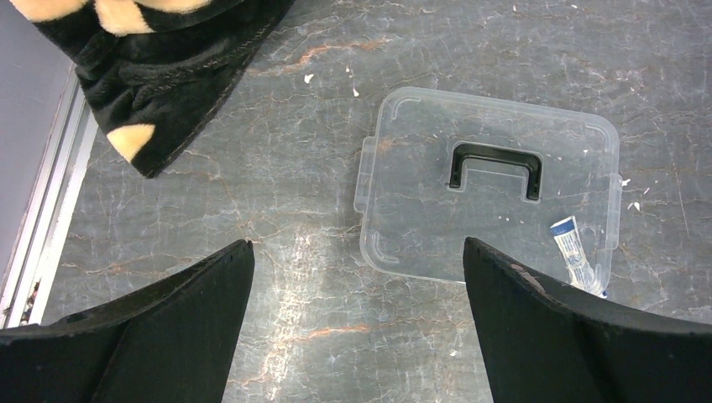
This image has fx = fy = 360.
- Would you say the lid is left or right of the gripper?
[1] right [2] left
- [1] right
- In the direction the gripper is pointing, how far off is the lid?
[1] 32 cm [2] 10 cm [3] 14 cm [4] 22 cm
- [3] 14 cm
